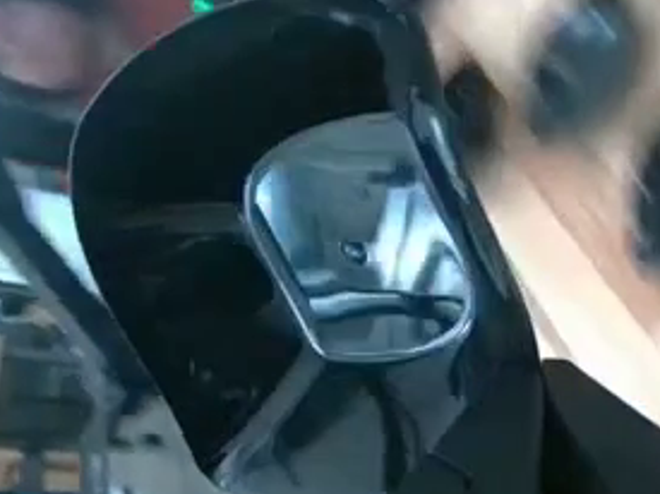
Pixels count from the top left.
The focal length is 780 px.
Which object lies further away from the lens, the black mini plate at [296, 252] or pixel [574, 380]?
The black mini plate at [296, 252] is further.
From where this photo was taken, how far away is pixel [476, 121], in meters?
Close to 0.554m.
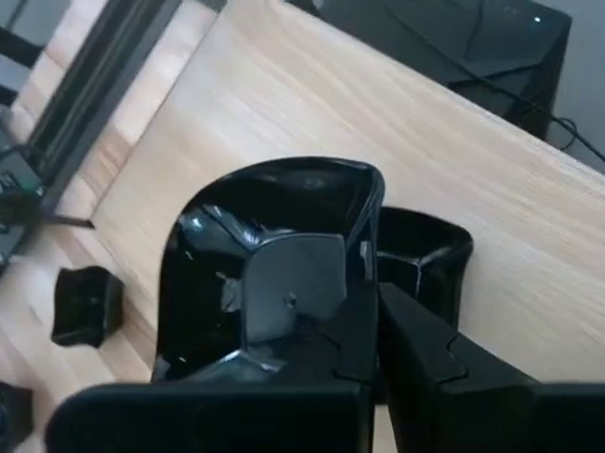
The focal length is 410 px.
From where this photo was taken, how far away is pixel [153, 215], in meters?
Close to 0.276m.
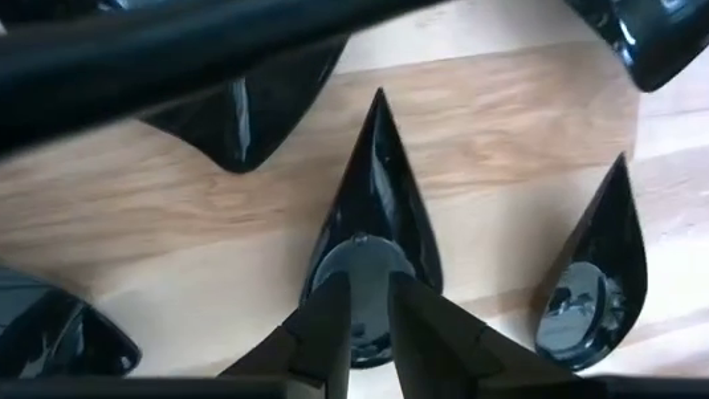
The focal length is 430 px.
From where this photo was taken, how far away is pixel [510, 88], in meters?
Close to 0.147m.
